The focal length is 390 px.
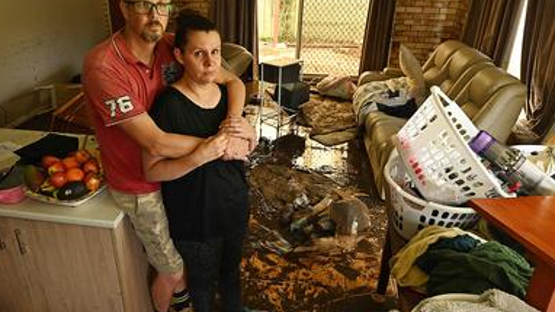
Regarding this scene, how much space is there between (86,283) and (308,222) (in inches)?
58.5

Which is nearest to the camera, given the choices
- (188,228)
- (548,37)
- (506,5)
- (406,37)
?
(188,228)

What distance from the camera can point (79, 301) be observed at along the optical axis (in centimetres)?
150

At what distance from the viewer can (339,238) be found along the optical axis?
8.37 feet

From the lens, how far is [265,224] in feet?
8.74

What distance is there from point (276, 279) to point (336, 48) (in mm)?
4378

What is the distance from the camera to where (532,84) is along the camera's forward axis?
320 centimetres

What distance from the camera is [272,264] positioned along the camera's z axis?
7.59 feet

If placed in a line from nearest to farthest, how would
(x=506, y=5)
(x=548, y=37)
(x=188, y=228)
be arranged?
(x=188, y=228), (x=548, y=37), (x=506, y=5)

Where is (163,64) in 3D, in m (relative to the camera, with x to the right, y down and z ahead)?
(-0.39, -0.31, 1.28)

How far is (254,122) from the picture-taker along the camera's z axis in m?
4.28

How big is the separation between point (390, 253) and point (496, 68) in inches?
77.1

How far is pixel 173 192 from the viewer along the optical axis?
1.33 meters

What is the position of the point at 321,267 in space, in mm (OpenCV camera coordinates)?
(242, 634, 2312)

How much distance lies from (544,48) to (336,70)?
3.08 meters

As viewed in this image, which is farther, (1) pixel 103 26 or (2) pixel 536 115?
(1) pixel 103 26

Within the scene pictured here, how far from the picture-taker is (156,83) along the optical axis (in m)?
1.26

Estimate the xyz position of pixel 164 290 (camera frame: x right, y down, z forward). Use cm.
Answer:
(-47, 55, 162)

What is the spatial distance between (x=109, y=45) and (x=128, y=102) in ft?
0.67

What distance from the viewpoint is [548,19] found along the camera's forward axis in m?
3.09

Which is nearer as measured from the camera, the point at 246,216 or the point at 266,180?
the point at 246,216

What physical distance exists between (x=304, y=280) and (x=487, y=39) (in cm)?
322

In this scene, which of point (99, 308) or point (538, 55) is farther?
point (538, 55)
